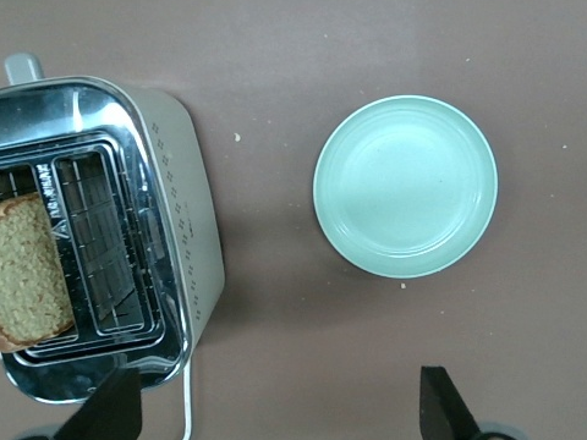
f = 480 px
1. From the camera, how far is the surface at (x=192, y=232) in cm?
41.7 centimeters.
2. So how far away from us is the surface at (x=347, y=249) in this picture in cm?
52.8 centimeters.
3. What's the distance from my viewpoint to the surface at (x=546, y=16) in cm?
48.8 centimeters.
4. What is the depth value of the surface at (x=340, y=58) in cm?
50.1 centimeters.
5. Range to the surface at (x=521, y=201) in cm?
53.0 centimeters.
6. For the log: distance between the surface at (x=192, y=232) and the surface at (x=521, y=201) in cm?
36.8 centimeters.
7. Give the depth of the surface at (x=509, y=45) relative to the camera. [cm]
49.5 centimeters.
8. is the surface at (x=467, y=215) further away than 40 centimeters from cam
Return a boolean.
True
